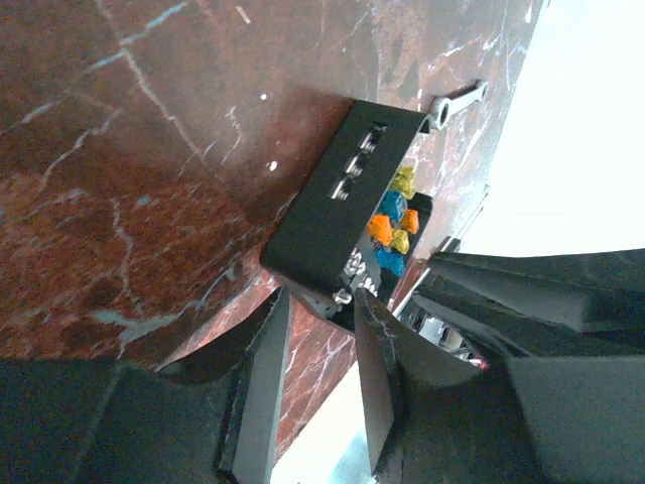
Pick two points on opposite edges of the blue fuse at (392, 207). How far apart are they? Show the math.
Physical span ~ 1.1 cm
Edge pixels: (388, 216), (400, 193)
Span in pixels = sqrt((400 - 388)**2 + (216 - 193)**2) = 26 px
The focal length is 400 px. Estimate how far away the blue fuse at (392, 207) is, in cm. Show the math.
Depth = focal length * physical span / span in pixels = 400 * 1.1 / 26 = 16.9 cm
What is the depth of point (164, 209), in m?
0.10
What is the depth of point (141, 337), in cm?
11.3
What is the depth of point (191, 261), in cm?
11.9
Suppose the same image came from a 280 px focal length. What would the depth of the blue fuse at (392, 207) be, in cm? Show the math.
Depth = focal length * physical span / span in pixels = 280 * 1.1 / 26 = 11.8 cm
